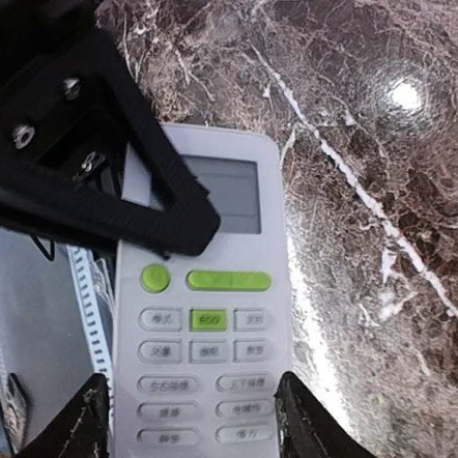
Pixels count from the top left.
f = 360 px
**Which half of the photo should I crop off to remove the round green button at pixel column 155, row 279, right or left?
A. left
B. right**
A

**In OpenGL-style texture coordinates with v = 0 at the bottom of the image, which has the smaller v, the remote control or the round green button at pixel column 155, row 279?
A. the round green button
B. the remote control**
B

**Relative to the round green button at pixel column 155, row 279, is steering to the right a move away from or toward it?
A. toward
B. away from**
B

